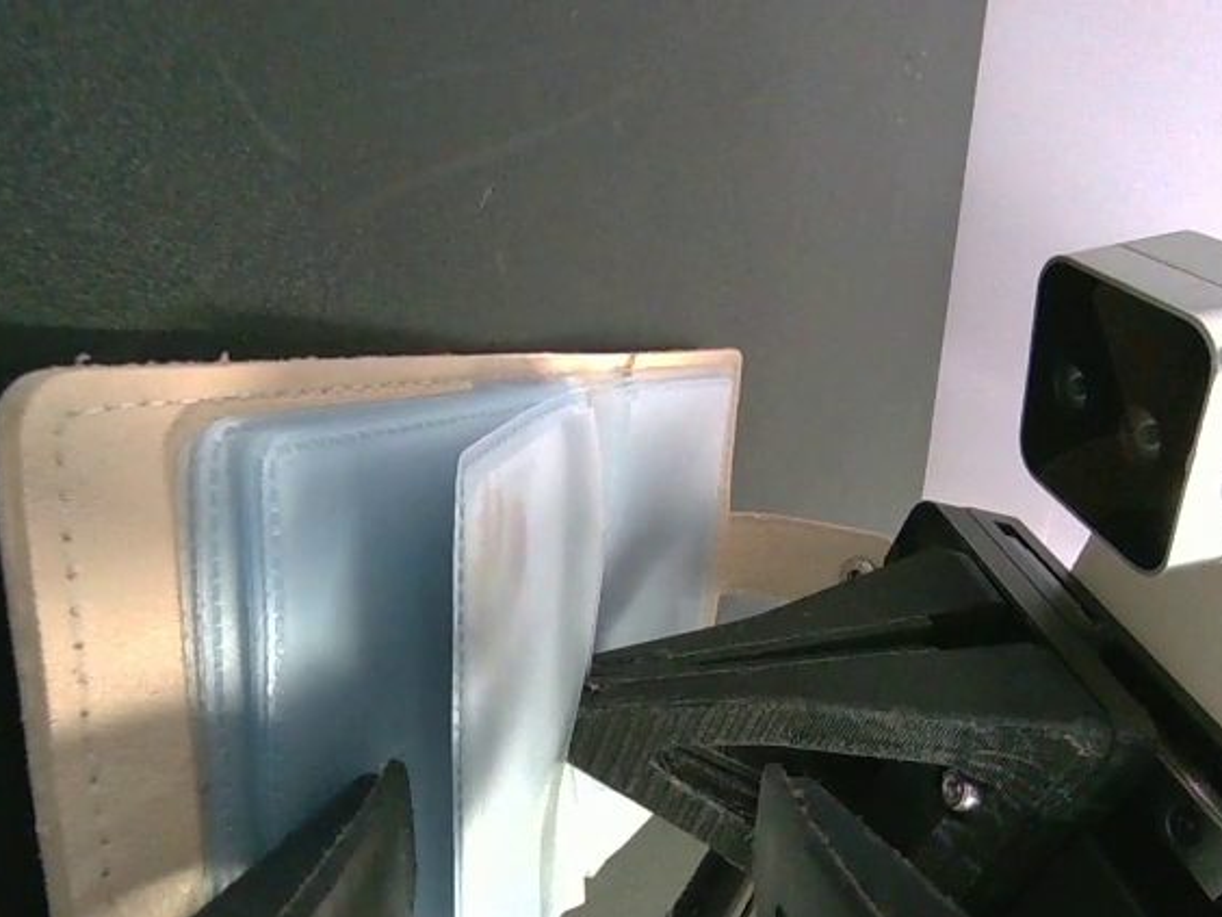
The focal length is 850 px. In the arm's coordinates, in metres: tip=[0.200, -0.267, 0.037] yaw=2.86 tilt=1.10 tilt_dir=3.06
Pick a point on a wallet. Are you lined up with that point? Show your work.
Wallet: pixel (291, 575)
Spot straight below the gripper: (465, 782)
Error right in the image ≈ -0.020 m
Error up in the image ≈ 0.032 m
Image right, in the arm's axes = (cos(yaw), sin(yaw)) = (cos(2.86), sin(2.86)) = (-0.961, 0.278)
Image up, in the arm's axes = (-sin(yaw), cos(yaw)) = (-0.278, -0.961)
Move = error right × image right + error up × image up = -0.020 × (-0.961, 0.278) + 0.032 × (-0.278, -0.961) = (0.010, -0.036) m
Goal = tip + move = (0.200, -0.267) + (0.010, -0.036) = (0.210, -0.303) m
Distance to move = √(0.010² + (-0.036)²) = 0.037 m
Lined up (within 0.02 m)? 0.037 ≥ 0.02, so no
